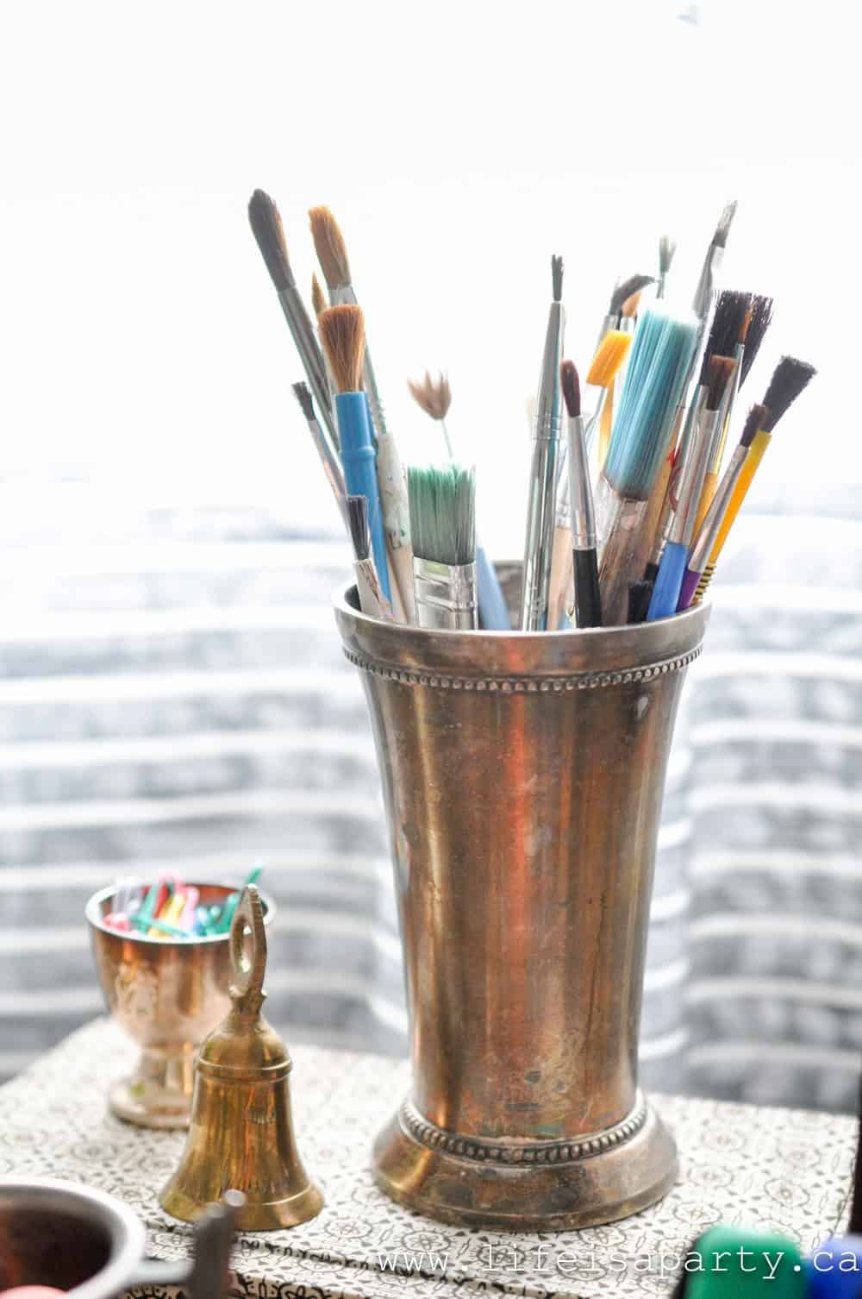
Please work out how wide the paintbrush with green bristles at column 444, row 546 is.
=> 1.8cm.
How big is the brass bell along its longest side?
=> 9.9cm.
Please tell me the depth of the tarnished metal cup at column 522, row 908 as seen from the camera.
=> 67.7cm.
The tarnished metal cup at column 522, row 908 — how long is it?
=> 18.5cm.
